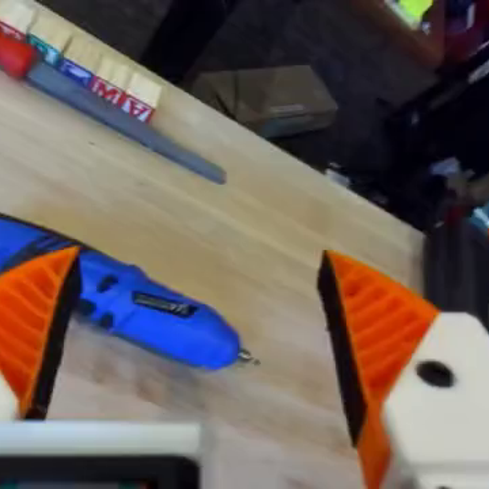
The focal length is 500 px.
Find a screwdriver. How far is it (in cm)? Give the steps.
Location: (146, 313)
Edges: (102, 327), (130, 265)
Size in the image = sqrt((130 - 102)^2 + (327 - 265)^2) = 68 px
Actual size ≈ 4.7 cm
Depth = focal length * actual size / size in the image = 500 * 4.7 / 68 = 34.6 cm
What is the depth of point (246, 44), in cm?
223.4
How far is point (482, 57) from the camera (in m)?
2.286
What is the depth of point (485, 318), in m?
0.514
